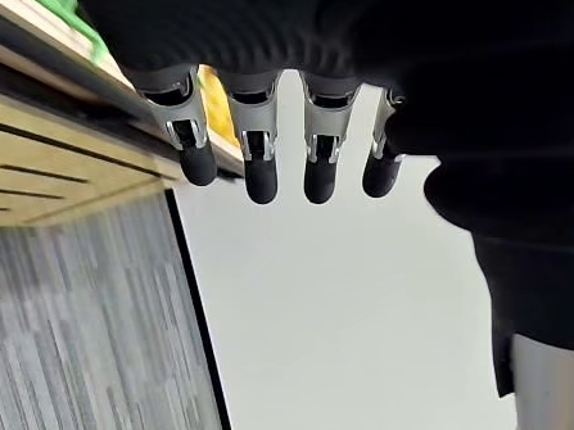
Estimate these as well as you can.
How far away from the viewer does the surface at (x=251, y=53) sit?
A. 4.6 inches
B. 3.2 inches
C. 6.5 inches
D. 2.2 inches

B

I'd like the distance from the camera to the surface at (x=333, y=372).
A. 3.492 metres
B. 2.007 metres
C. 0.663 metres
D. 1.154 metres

D

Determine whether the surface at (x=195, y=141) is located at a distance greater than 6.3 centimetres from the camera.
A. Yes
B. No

A

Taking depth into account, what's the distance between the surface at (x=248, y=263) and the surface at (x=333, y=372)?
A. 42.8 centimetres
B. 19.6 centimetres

A

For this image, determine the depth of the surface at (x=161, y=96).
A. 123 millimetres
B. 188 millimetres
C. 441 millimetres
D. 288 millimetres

A

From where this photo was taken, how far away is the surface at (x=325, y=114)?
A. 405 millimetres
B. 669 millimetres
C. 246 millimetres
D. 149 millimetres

D

